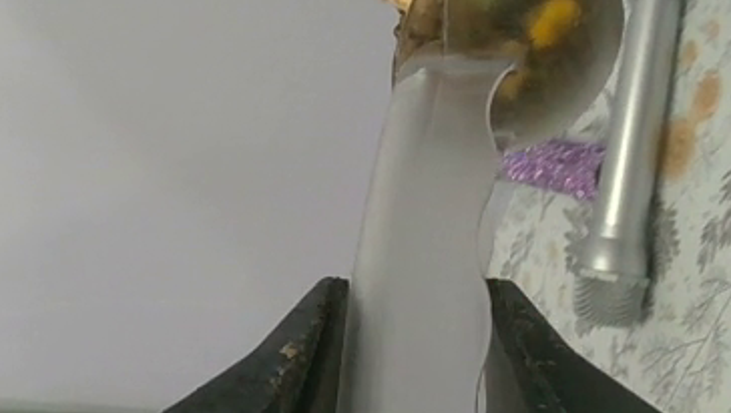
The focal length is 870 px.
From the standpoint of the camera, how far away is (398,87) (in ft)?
0.539

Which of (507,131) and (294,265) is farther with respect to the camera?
(294,265)

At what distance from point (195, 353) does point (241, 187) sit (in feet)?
0.880

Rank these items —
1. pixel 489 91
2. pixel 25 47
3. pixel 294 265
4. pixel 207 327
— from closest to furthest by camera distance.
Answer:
pixel 489 91
pixel 25 47
pixel 294 265
pixel 207 327

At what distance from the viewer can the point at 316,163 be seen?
0.798 meters

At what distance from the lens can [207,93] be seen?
28.95 inches

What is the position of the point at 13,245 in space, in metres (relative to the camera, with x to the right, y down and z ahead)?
(-0.336, 0.037, 0.853)

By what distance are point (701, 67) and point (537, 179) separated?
18.0cm

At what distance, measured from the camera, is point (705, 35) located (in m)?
0.511

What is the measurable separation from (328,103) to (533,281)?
0.233 metres

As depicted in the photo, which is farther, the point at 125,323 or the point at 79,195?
the point at 125,323

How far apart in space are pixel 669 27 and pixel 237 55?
343 mm

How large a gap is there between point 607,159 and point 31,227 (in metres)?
0.553

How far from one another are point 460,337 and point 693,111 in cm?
43.6

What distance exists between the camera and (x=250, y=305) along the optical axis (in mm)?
937

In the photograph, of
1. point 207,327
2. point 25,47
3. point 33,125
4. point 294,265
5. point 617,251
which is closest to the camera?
point 617,251

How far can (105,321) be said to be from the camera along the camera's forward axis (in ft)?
3.100

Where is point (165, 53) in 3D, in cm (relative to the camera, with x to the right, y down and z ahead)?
(-15.9, -12.3, 70.5)

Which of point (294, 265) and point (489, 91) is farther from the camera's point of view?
point (294, 265)

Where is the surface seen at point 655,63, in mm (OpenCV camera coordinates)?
(183, -91, 535)

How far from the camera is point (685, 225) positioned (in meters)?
0.508

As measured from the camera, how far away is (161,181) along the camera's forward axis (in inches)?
31.61

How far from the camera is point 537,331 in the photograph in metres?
0.115
